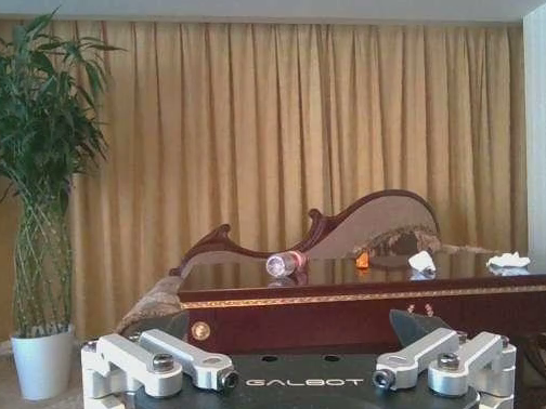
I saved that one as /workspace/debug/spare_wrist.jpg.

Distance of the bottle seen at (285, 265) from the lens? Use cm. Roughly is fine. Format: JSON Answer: {"estimate_cm": 111}
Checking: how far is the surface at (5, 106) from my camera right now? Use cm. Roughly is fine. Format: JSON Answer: {"estimate_cm": 222}
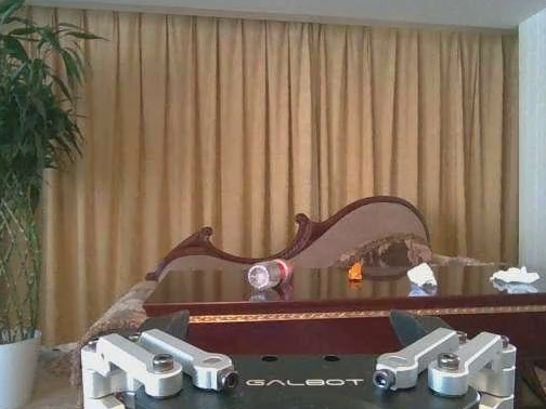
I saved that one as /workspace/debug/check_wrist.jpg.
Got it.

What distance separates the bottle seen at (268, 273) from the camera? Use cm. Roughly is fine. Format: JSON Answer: {"estimate_cm": 98}
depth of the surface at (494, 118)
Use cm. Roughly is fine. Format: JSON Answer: {"estimate_cm": 332}
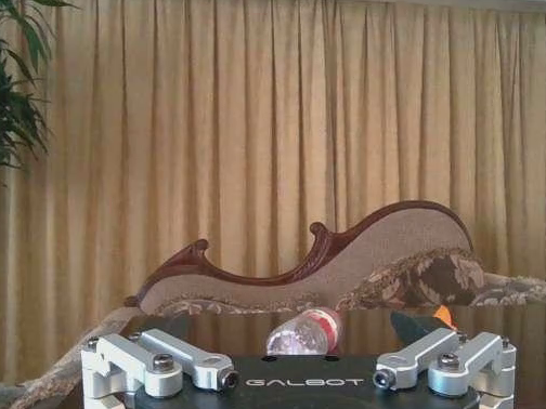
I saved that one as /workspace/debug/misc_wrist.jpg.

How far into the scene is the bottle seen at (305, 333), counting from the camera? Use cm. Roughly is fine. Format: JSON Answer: {"estimate_cm": 50}
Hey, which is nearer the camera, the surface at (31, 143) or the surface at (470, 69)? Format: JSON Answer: {"estimate": "surface at (31, 143)"}
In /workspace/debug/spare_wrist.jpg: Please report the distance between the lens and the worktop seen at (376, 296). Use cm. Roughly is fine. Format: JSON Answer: {"estimate_cm": 104}
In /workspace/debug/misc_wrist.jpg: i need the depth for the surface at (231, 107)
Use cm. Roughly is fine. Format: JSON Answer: {"estimate_cm": 254}
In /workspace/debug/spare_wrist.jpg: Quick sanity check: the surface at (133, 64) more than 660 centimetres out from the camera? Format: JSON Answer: {"estimate": false}
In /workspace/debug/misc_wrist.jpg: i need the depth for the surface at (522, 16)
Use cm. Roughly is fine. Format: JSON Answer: {"estimate_cm": 288}
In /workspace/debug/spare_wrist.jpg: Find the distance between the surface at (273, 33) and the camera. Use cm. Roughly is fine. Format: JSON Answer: {"estimate_cm": 318}
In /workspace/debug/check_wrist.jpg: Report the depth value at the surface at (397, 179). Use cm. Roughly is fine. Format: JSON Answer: {"estimate_cm": 322}
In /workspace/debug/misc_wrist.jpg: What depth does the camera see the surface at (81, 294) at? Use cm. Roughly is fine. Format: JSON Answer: {"estimate_cm": 240}
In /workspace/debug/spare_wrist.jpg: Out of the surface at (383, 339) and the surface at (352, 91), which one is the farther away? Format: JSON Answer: {"estimate": "surface at (352, 91)"}
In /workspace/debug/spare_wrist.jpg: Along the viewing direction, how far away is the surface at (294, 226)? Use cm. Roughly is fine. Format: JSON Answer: {"estimate_cm": 316}
